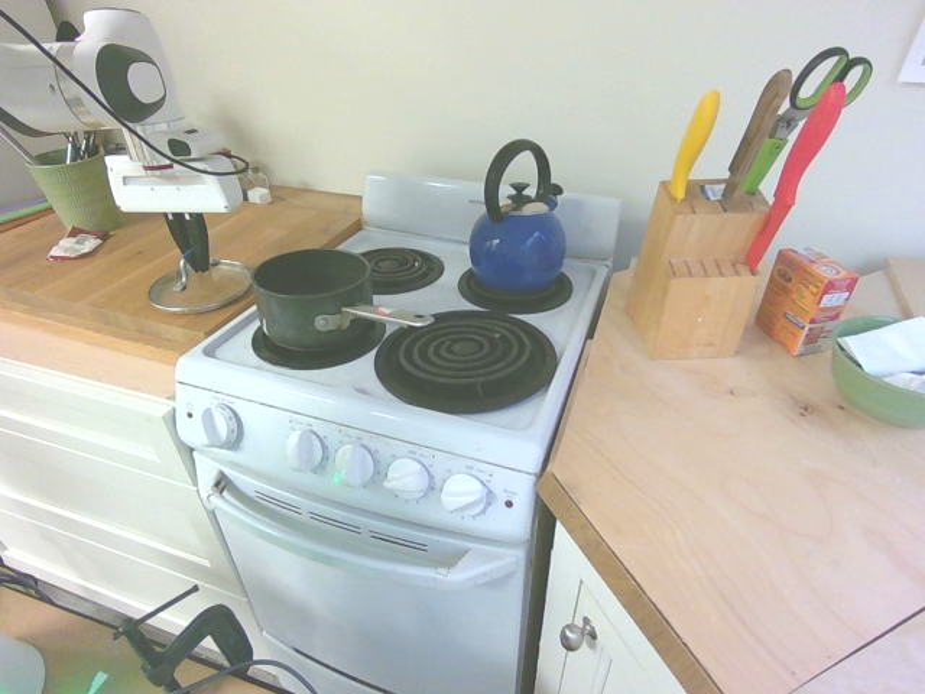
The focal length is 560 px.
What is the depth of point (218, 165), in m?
0.77
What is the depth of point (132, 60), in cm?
64.3
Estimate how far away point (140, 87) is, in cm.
65.9
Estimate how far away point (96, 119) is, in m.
0.65
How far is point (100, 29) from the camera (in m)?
0.65
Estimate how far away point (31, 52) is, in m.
0.63
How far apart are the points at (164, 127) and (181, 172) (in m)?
0.06
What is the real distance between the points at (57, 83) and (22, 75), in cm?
3.9
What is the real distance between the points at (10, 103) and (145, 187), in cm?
18.6
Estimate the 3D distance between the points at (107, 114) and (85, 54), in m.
0.06
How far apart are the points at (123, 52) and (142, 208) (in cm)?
24.3
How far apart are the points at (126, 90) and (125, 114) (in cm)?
2.8
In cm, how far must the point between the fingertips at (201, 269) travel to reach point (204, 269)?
1.4
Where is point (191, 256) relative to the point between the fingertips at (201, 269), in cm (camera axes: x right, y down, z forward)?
-0.8, -1.8, -1.5
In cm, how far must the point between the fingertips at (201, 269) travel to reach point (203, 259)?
2.5
